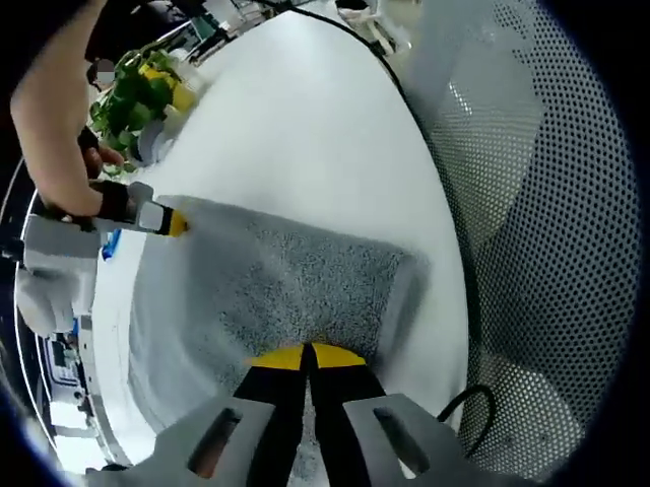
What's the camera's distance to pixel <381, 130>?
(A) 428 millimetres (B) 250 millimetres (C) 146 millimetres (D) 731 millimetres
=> (C)
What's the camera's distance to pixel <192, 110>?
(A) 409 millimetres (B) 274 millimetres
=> (A)
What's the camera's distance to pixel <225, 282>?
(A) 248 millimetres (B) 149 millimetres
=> (B)
